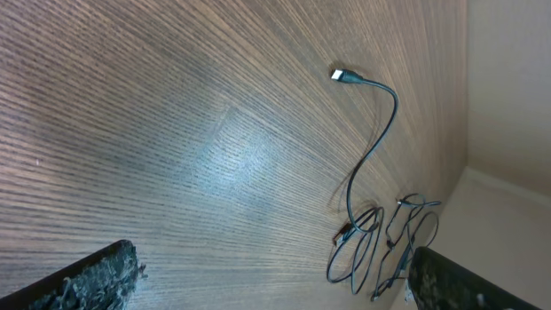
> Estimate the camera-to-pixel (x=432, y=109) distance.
16.5 inches
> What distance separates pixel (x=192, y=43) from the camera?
5.2 inches
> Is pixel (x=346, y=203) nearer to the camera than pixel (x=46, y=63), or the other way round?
pixel (x=46, y=63)
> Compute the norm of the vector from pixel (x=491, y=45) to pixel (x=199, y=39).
17.6 inches
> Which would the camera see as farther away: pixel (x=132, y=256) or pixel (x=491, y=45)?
pixel (x=491, y=45)
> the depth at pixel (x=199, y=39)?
5.2 inches
